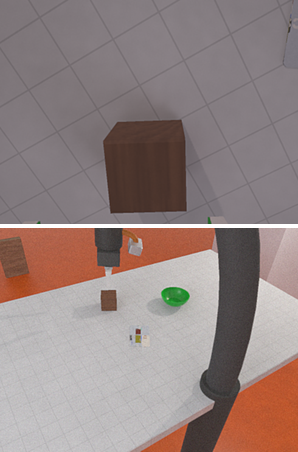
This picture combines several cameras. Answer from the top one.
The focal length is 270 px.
(1) What's the z-distance of the block at <146, 167> from the camera (inches)? Leave out the unit.
Solution: 5.9
(2) What's the z-distance of the spot at pixel <186, 88> from the camera (inches)? Leave out the unit.
Solution: 7.3
(3) What's the z-distance of the spot at pixel <210, 115> from the camera (inches)? Leave out the unit.
Solution: 7.4
(4) What's the z-distance of the spot at pixel <59, 141> from the camera (inches)? Leave out the unit.
Solution: 7.9
(5) What's the z-distance of the spot at pixel <140, 168> from the camera (inches)? Leave out the unit.
Solution: 5.9
(6) What's the z-distance of the spot at pixel <280, 39> from the camera (inches)? Leave out the unit.
Solution: 6.9
